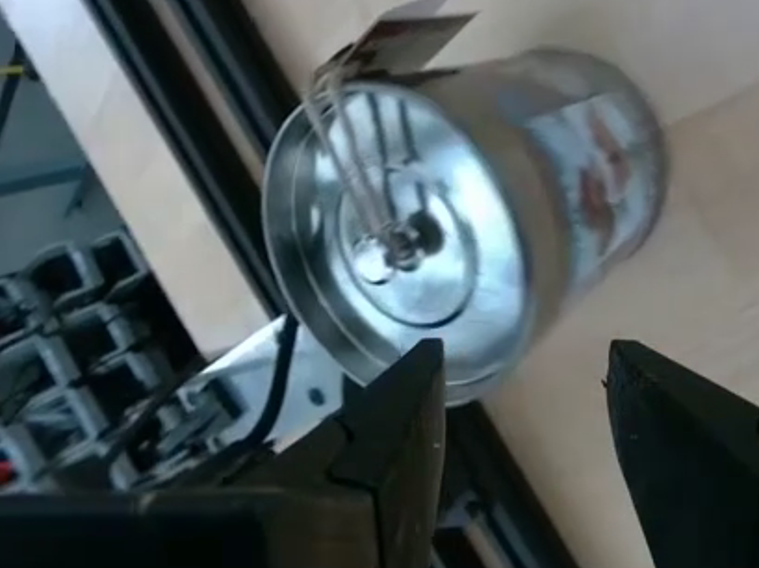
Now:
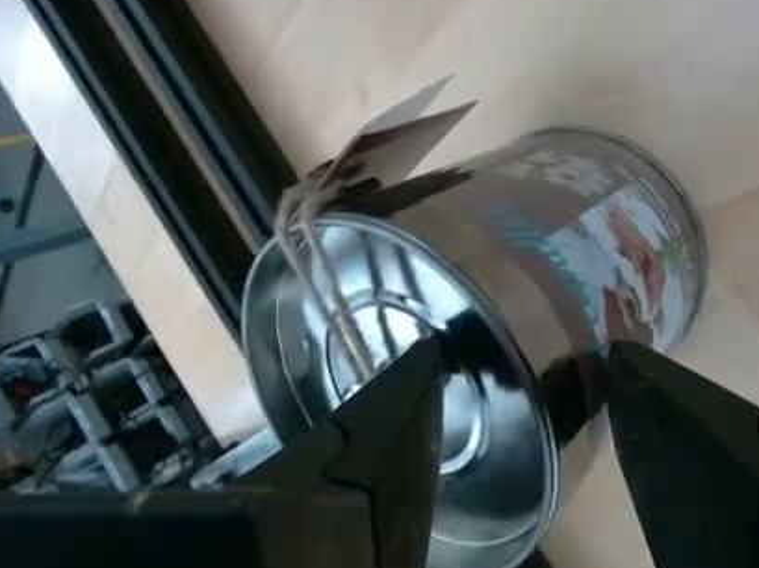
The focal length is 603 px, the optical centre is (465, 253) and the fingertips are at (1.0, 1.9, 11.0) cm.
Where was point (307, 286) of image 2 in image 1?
[327, 147]
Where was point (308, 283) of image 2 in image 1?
[329, 144]
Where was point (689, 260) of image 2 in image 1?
[652, 166]
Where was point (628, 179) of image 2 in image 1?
[605, 89]
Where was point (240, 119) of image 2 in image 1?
[243, 34]
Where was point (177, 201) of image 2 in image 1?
[177, 113]
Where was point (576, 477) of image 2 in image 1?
[546, 324]
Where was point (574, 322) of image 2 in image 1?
[553, 186]
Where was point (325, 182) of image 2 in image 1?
[346, 61]
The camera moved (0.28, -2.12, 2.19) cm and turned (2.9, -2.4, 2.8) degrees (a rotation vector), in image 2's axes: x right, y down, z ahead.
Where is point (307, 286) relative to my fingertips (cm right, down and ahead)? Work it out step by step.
Same point in image 1: (327, 147)
Lens distortion: small
Without the rotation = (327, 147) rotated by (-2.9, 2.4, -2.8) degrees = (350, 185)
Shift in y = 185 - 286 = -101 px
Pixels from centre = 185 - 253 = -68 px
Depth = (focal length * move down - pixels from centre * move ahead) / shift = (603 * (-2.12) - (-68) * 2.19) / (-101) = (-1278.36 - (-148.92)) / (-101) = -1129.44 / (-101) = 11.2 cm
Right of the camera = (x - centre x) * depth / focal length = (307 - 465) * 11.2 / 603 = -2.9 cm
Down from the camera = (y - centre y) * depth / focal length = (286 - 253) * 11.2 / 603 = 0.6 cm
From the fingertips = (right, down, depth) - fingertips = (-2.9, 0.6, 11.2) - (1.0, 1.9, 11.0) = (-3.9, -1.3, 0.2) cm
Between the fingers? maybe
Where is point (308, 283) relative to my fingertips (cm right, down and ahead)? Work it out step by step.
Same point in image 1: (329, 144)
Lens distortion: small
Without the rotation = (329, 144) rotated by (-2.9, 2.4, -2.8) degrees = (352, 182)
Shift in y = 182 - 283 = -101 px
Pixels from centre = 182 - 253 = -71 px
Depth = (focal length * move down - pixels from centre * move ahead) / shift = (603 * (-2.12) - (-71) * 2.19) / (-101) = (-1278.36 - (-155.49)) / (-101) = -1122.87 / (-101) = 11.1 cm
Right of the camera = (x - centre x) * depth / focal length = (308 - 465) * 11.1 / 603 = -2.9 cm
Down from the camera = (y - centre y) * depth / focal length = (283 - 253) * 11.1 / 603 = 0.6 cm
From the fingertips = (right, down, depth) - fingertips = (-2.9, 0.6, 11.1) - (1.0, 1.9, 11.0) = (-3.9, -1.3, 0.1) cm
Between the fingers? maybe
